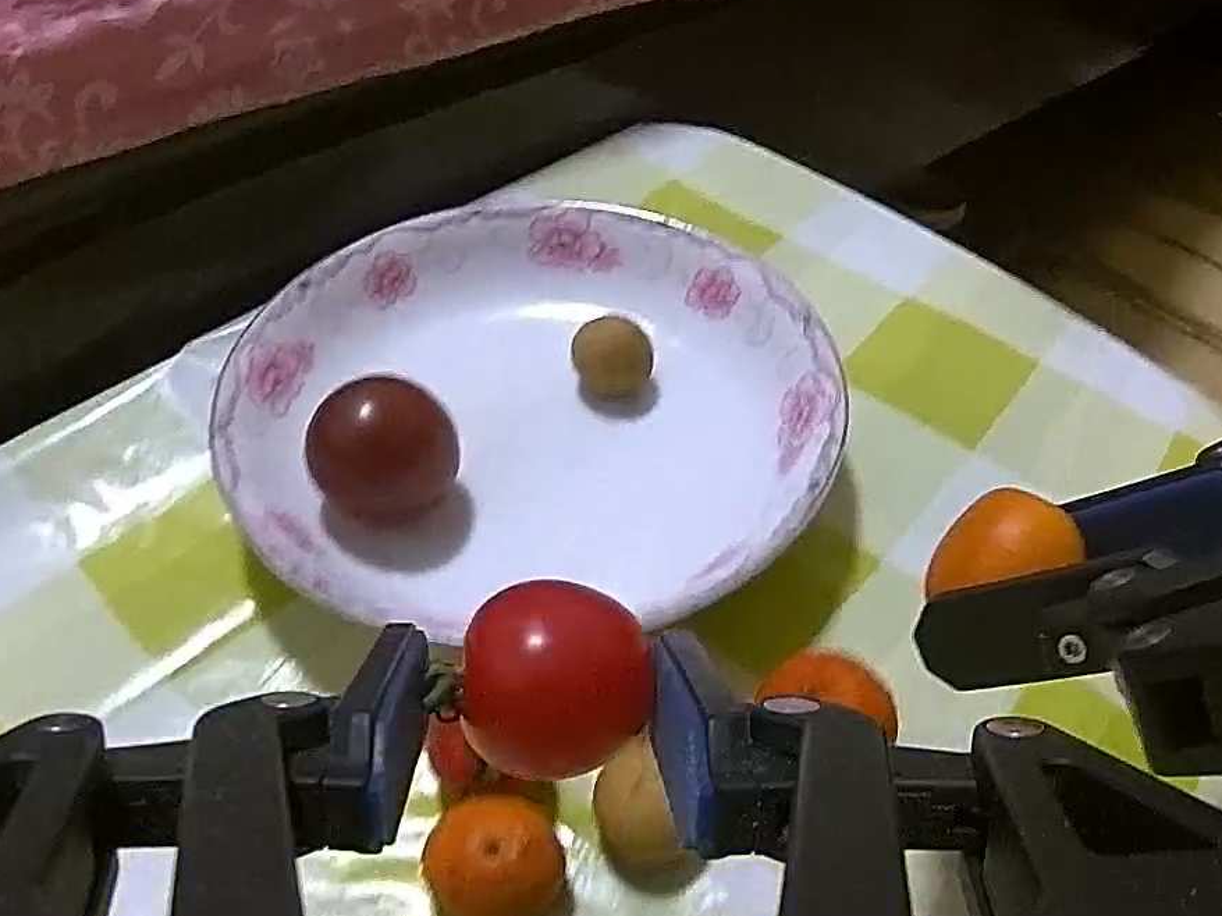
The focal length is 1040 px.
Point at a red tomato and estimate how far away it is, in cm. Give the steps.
Position in the image: (551, 681)
Opposite edges: (553, 780), (561, 582)
Size in pixels = sqrt((561 - 553)**2 + (780 - 582)**2) = 198 px
Real size ~ 2.9 cm
Distance = focal length * real size / size in pixels = 1040 * 2.9 / 198 = 15.2 cm
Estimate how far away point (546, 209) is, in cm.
35.8
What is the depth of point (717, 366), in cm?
32.7
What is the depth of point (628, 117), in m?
0.446
